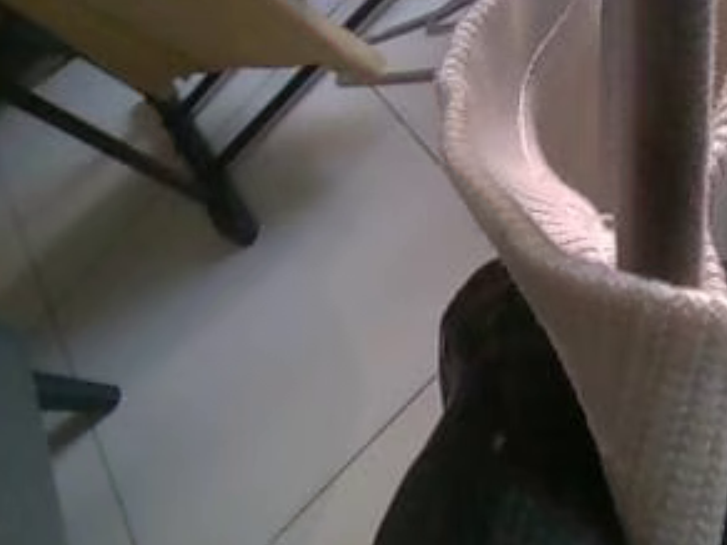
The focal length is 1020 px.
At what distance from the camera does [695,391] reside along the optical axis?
0.181ft

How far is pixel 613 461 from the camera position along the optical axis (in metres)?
0.059

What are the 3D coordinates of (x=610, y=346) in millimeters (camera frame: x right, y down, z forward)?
(14, 4, 57)

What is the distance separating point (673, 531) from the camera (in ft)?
0.188

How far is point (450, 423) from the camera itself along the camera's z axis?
0.220ft

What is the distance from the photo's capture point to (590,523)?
0.194 feet

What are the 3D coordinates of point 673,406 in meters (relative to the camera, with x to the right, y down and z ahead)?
(0.017, 0.008, 0.056)

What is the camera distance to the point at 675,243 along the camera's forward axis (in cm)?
5.9

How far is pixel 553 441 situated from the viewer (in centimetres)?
6.2

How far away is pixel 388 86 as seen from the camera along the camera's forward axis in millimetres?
1244

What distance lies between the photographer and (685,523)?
0.057 meters
